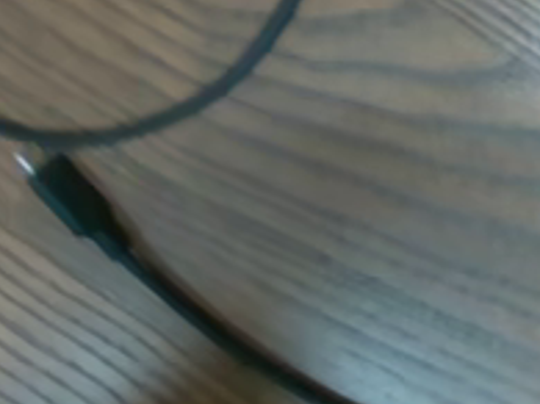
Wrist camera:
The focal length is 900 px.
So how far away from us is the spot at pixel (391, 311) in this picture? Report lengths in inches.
9.8
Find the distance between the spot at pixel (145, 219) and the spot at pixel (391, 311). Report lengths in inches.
2.9
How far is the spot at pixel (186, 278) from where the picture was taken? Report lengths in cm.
26.3
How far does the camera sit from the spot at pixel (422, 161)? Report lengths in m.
0.239
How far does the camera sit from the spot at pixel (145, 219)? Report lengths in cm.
26.2
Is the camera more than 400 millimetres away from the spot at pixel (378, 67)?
no
